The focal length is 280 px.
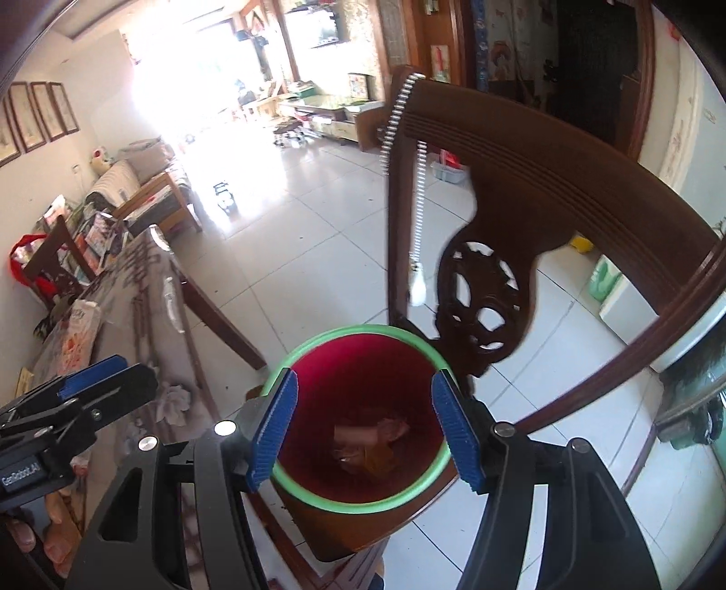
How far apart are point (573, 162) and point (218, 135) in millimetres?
5269

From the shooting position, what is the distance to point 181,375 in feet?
0.99

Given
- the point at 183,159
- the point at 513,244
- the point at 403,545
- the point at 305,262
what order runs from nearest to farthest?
the point at 513,244 → the point at 403,545 → the point at 305,262 → the point at 183,159

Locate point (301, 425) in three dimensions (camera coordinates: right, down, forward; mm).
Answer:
(-100, 192, 414)

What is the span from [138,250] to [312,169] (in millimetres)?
1957

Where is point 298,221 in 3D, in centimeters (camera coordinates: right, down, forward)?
(-41.6, -54.3, 170.7)

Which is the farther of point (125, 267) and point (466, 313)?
point (125, 267)

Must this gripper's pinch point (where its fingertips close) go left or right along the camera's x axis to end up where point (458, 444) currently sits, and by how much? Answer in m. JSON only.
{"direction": "right", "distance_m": 0.031}

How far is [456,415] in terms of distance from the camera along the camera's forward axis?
88mm

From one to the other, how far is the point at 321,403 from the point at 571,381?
3.351 ft

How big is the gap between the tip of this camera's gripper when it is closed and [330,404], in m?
0.37

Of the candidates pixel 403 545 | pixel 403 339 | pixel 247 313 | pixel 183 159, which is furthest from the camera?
pixel 183 159

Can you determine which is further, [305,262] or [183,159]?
[183,159]

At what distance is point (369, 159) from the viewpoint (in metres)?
2.12

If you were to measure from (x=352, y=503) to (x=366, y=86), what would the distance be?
2.93 meters

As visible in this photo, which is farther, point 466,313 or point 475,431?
point 466,313

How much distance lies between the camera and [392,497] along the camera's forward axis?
0.25 meters

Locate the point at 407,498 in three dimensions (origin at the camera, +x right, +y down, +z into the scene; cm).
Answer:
(4.8, 21.0, 24.9)

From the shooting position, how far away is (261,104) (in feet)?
10.90

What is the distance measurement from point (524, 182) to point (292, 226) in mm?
1639

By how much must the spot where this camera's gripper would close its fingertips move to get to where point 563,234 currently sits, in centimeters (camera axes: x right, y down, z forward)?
(18.2, -10.2, 7.2)

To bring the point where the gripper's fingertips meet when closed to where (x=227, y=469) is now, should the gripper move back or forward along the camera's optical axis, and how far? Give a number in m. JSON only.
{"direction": "back", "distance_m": 0.071}

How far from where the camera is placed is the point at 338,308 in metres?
1.25

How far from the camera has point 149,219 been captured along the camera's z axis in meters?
1.63

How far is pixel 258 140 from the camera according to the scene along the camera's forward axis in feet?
10.23

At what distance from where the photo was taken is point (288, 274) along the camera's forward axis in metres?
1.43

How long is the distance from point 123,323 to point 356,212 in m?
1.49
